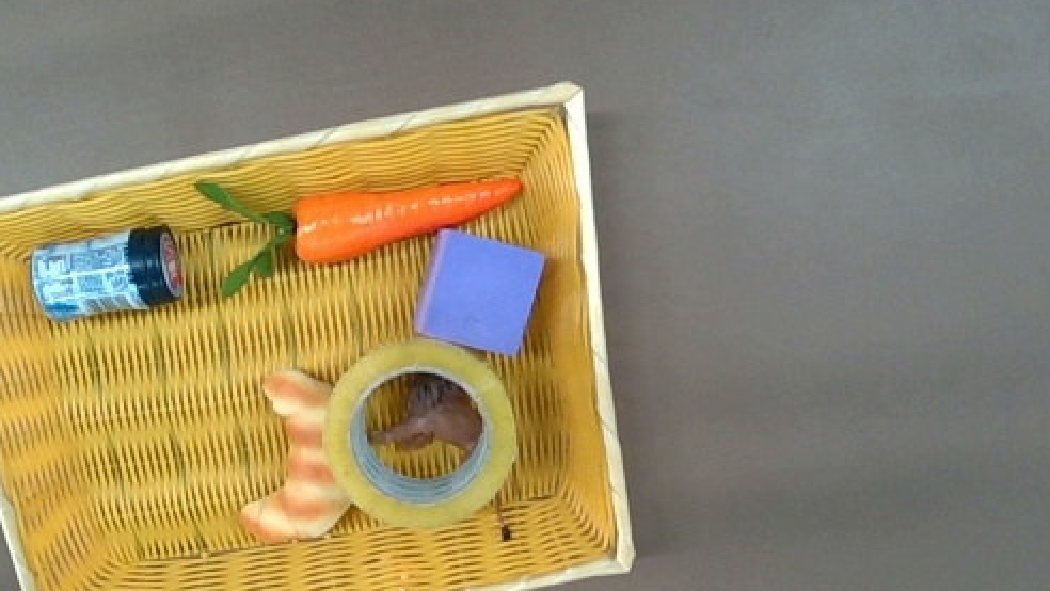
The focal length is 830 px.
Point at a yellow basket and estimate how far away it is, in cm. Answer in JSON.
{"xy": [131, 429], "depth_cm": 55.8}
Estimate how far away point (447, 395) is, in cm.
52.1
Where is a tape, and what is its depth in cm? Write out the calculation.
Position in the image: (406, 500)
Edges: (325, 434), (515, 434)
Size in the image = 515 - 325 = 190 px
Physical size ~ 10.9 cm
Distance = focal length * physical size / size in the image = 830 * 10.9 / 190 = 47.6 cm
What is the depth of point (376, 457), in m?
0.53
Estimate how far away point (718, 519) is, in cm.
56.2
